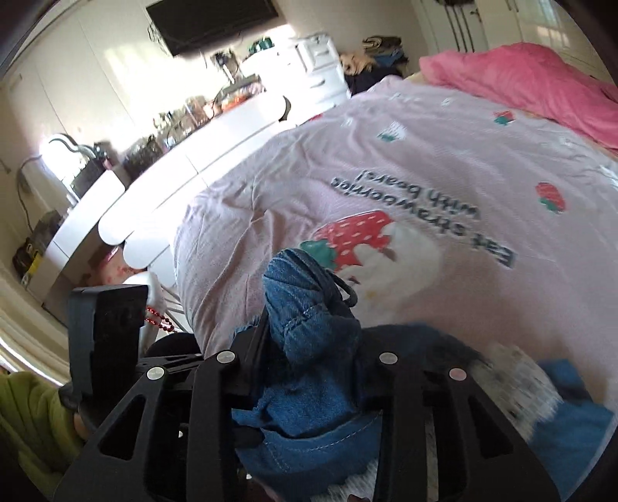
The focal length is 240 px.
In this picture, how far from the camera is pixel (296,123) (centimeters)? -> 119.3 cm.
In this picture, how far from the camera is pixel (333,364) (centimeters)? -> 7.9 cm.
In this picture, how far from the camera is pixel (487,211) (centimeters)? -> 21.4 cm.
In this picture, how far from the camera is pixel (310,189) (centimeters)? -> 36.3 cm.
